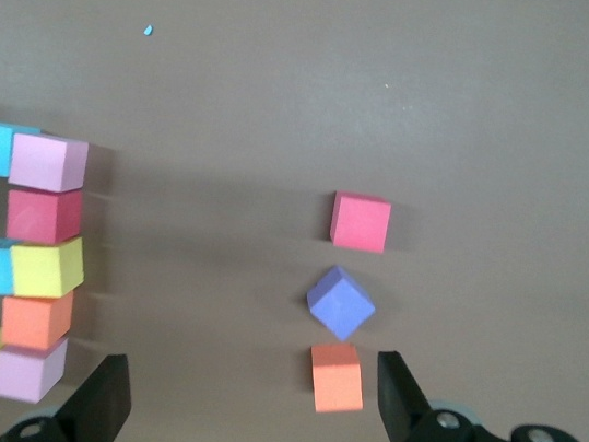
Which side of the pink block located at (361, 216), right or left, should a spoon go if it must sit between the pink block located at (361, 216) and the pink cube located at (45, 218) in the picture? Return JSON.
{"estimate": "left"}
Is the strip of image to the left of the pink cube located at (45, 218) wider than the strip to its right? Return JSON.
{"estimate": "no"}
